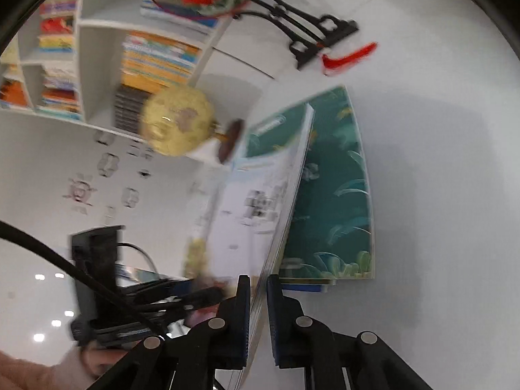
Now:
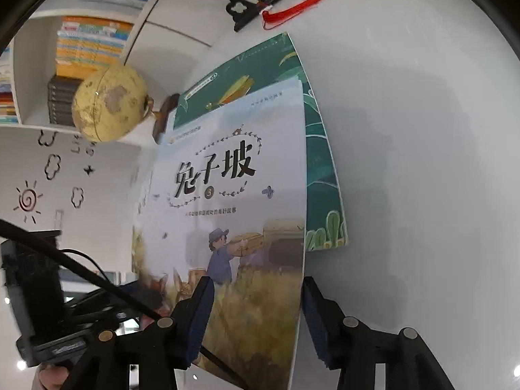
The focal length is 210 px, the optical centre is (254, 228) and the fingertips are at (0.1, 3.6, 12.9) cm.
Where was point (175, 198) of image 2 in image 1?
[245, 218]
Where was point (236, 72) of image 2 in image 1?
[302, 120]
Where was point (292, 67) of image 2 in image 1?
[348, 125]
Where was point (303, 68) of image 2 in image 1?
[353, 123]
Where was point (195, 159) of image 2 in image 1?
[266, 189]
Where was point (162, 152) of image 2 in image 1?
[233, 177]
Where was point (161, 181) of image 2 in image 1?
[232, 202]
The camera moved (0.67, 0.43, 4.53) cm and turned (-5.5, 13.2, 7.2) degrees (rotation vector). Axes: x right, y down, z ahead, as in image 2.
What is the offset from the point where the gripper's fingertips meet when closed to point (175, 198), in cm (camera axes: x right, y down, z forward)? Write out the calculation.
Same point in image 1: (245, 218)
Lens distortion: too large to triangulate
Depth ~ 17.9 cm
Right of the camera ~ -7.2 cm
Down from the camera ~ -2.7 cm
Offset = (right, down, depth) - fingertips = (-7.2, -2.7, 17.9) - (0.1, 3.6, 12.9) = (-7.3, -6.3, 5.0) cm
Between the fingers? no
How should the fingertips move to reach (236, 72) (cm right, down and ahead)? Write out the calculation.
Same point in image 1: (302, 120)
Lens distortion: too large to triangulate
Depth ~ 17.0 cm
Right of the camera ~ -1.8 cm
Down from the camera ~ -15.8 cm
Offset = (right, down, depth) - fingertips = (-1.8, -15.8, 17.0) - (0.1, 3.6, 12.9) = (-1.9, -19.4, 4.1) cm
Between the fingers? no
